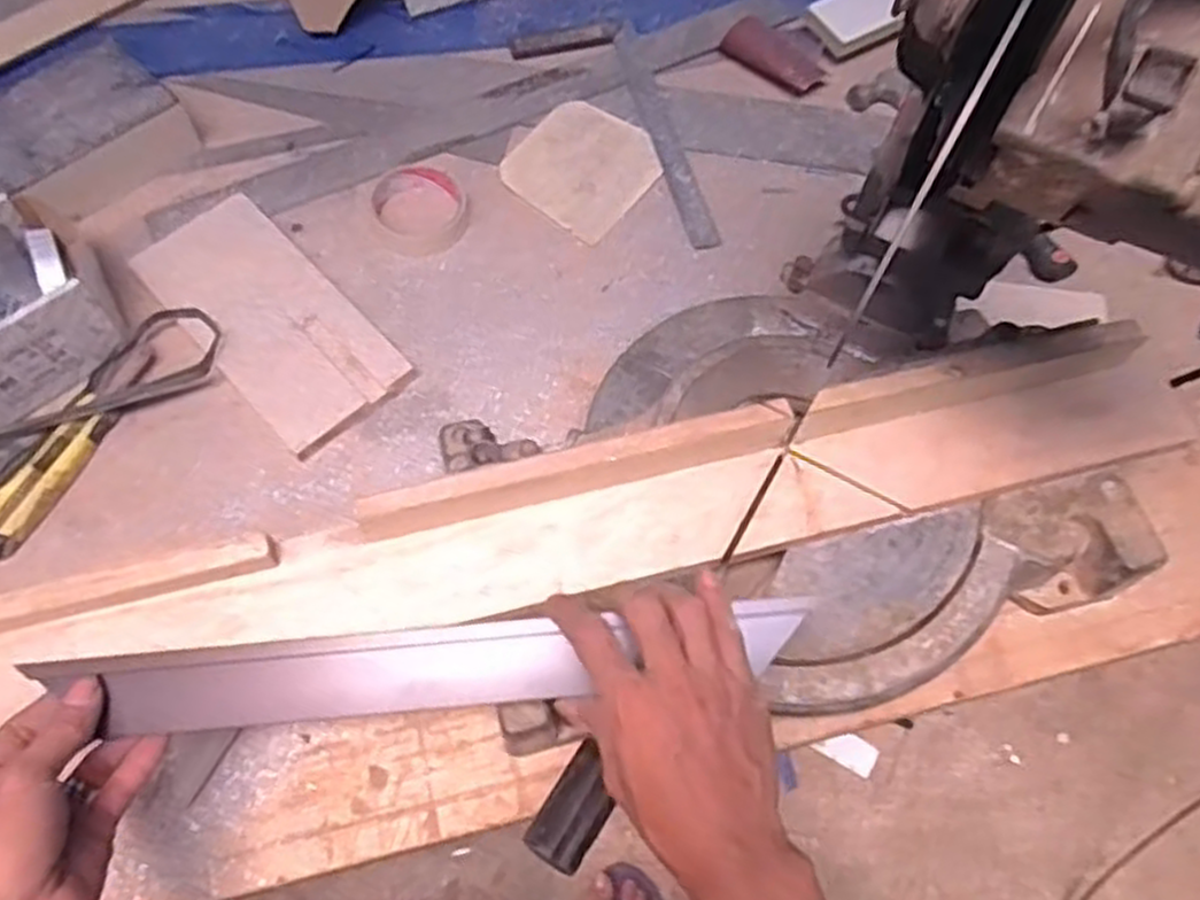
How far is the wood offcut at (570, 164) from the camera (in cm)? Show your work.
Edges: (624, 120), (537, 211)
Actual size ≈ 12.0 cm
Size in the image = √((624 - 537)² + (211 - 120)²) = 126 px
Focal length ≈ 890 px
Distance from the camera = focal length · actual size / size in the image = 890 · 12.0 / 126 = 84.8 cm
